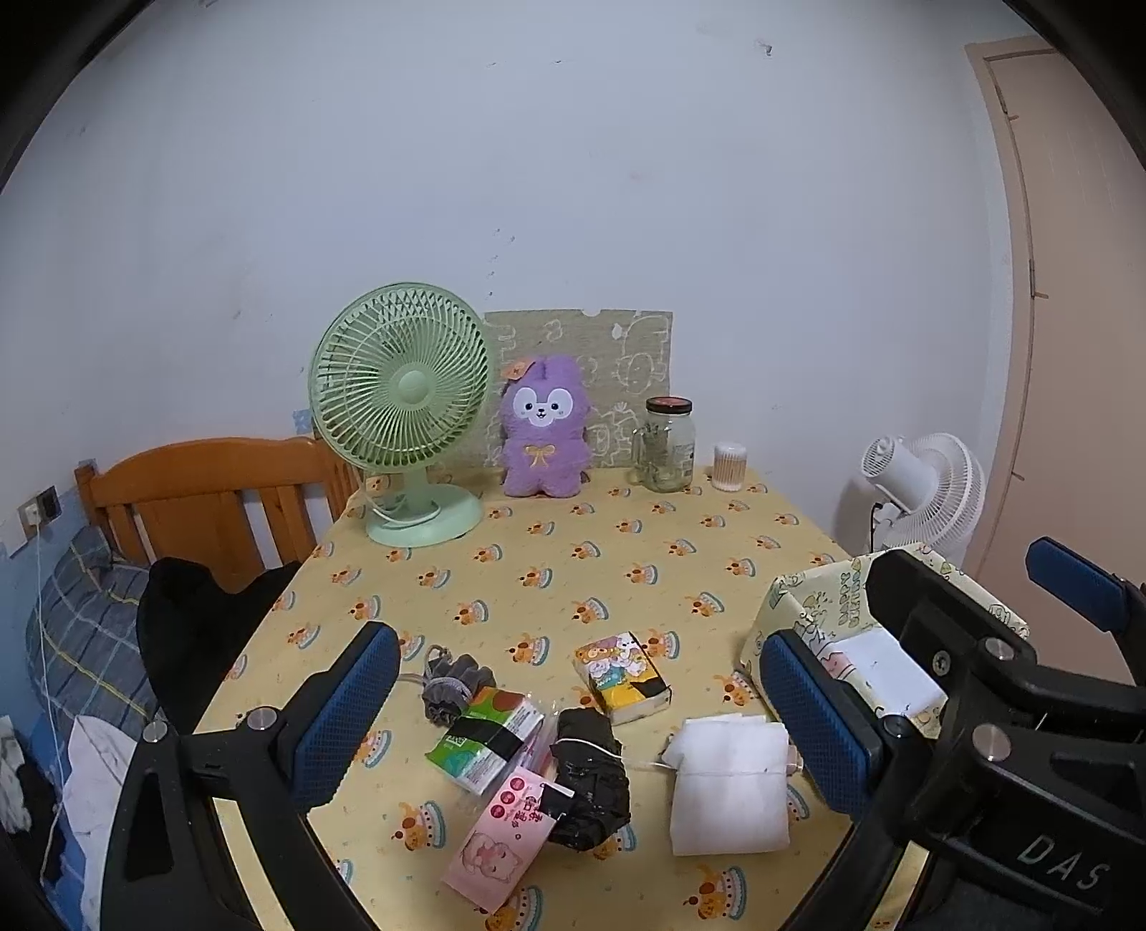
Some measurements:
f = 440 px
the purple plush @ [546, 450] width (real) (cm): 12.5
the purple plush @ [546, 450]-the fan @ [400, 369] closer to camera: fan
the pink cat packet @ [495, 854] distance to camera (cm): 18.7
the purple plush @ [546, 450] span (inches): 8.8
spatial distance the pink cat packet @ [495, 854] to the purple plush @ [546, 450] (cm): 54.0
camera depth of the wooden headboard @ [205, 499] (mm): 681
